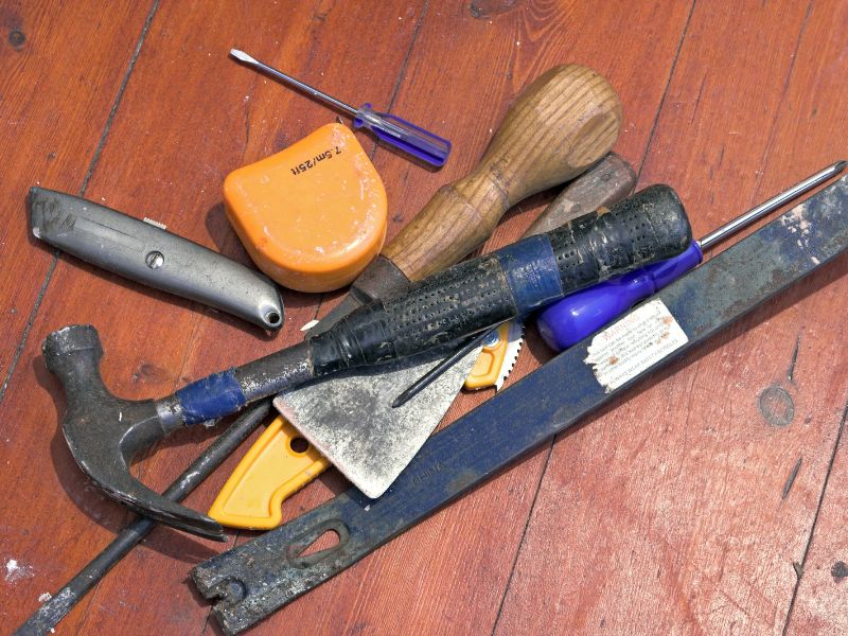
> distance from camera to the wooden-handled tool at <499, 179> (centimetres)? Leave out the unit.
69.5
> is the orange plastic casing further away than 50 cm from cam
Answer yes or no.
Yes
> How far does the metal shaft of tool at <294, 82> lie from the point of view of this shot (centimetres)? Leave out the unit.
72.8
> The spot at <838, 288> — depth (centimetres)? Leave out the unit.
72.9
> What distance is there between the orange plastic casing at <311, 211> and the metal shaft of tool at <294, 82> (centimetres)? Leave out the unit.
8.5
> From this vantage point, how far off is the spot at <636, 241> (centimetres)? Leave out the unit.
66.5
> Camera distance of the spot at <221, 140> (centimetres)? Leave out the unit.
72.6
